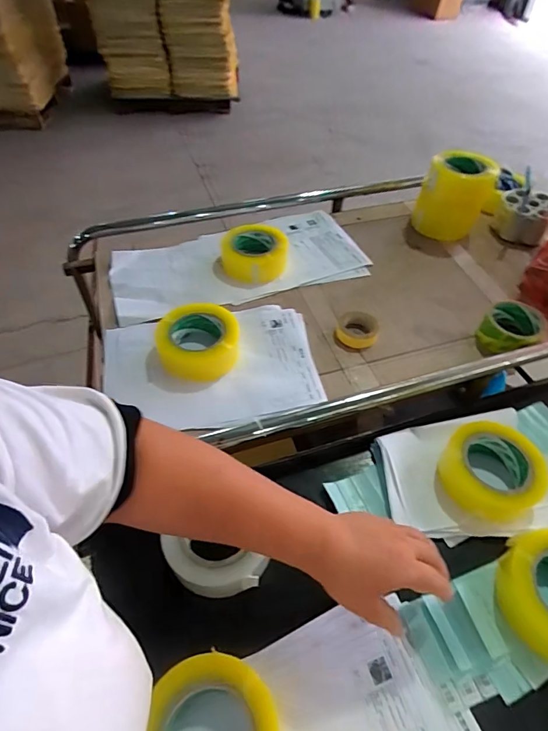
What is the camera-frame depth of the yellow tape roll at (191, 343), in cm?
66.6
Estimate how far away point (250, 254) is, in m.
0.803
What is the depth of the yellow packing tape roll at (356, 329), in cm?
72.3
